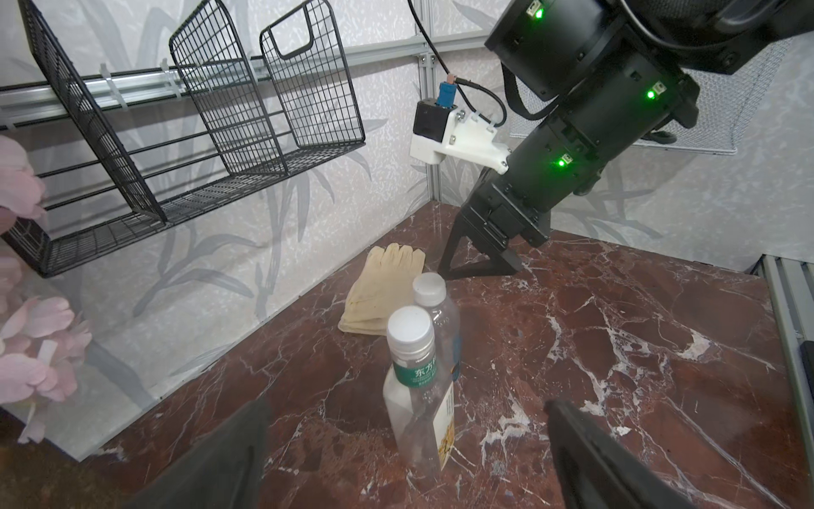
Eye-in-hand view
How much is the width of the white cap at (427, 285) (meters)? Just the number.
0.037
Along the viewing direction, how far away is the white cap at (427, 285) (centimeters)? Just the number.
33.6
